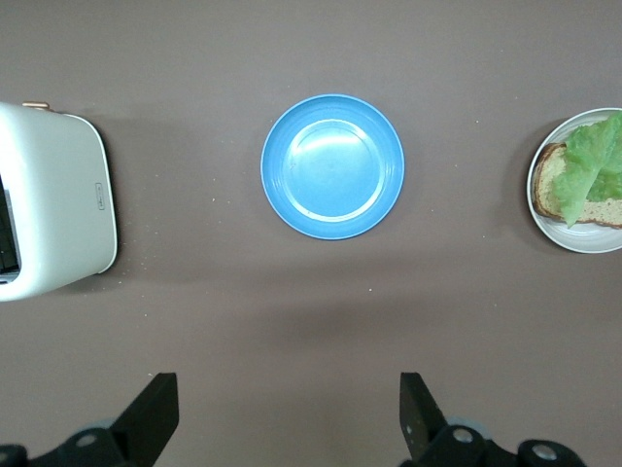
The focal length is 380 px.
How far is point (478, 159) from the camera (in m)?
0.540
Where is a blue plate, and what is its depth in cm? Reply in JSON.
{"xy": [333, 155], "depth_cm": 53.7}
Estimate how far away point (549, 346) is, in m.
0.581
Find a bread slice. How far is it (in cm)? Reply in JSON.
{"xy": [605, 213], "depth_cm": 52.9}
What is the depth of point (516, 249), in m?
0.559
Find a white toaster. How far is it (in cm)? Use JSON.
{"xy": [56, 209], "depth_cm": 43.6}
